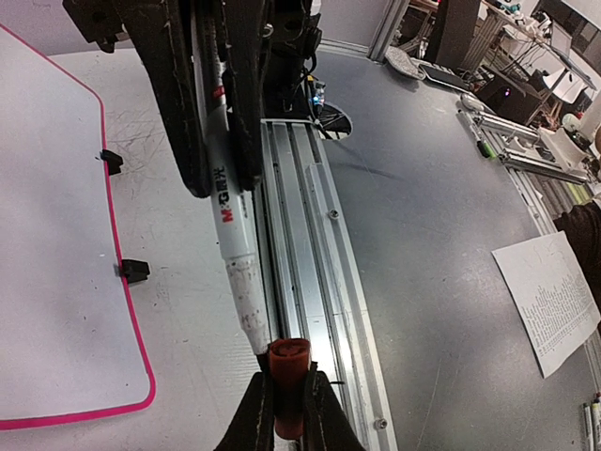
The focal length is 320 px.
1. Quick one: depth of point column 155, row 191 (centimeters)? A rough figure will do.
37
2. how far between point column 379, row 358 and point column 274, row 145
Report lengths in centimeters. A rough figure will do.
31
3. How far does point column 284, row 82 lie from the point of view of this shot (centimeters)? A rough figure will do.
48
4. Taking point column 157, row 269 as the reference, how far behind it is point column 542, row 328 in depth (centimeters)? A rough figure will do.
5
